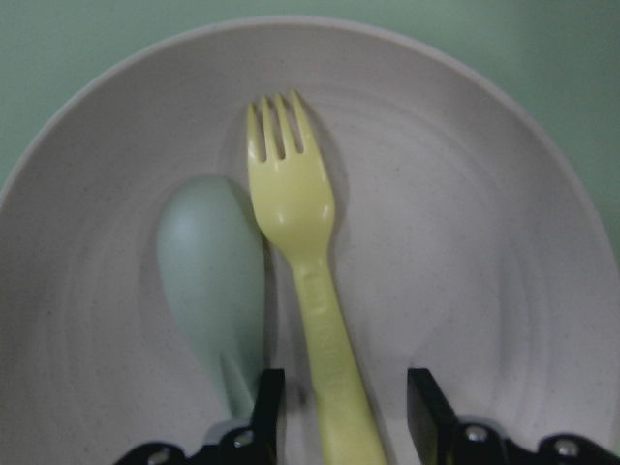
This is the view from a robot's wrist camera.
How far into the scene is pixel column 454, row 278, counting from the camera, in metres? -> 0.155 metres
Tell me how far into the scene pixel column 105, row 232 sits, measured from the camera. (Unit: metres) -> 0.162 metres
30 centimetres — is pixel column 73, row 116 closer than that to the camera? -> yep
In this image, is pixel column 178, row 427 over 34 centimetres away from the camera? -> nope
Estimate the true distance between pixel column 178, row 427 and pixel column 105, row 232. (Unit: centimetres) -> 7.5 centimetres
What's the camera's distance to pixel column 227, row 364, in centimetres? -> 15.1 centimetres
